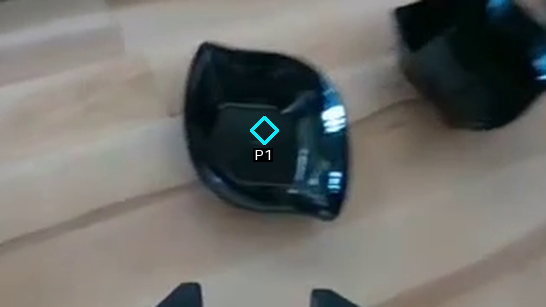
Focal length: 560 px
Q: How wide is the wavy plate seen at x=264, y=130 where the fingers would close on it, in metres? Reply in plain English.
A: roughly 0.084 meters
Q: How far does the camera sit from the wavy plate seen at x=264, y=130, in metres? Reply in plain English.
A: About 0.294 meters.
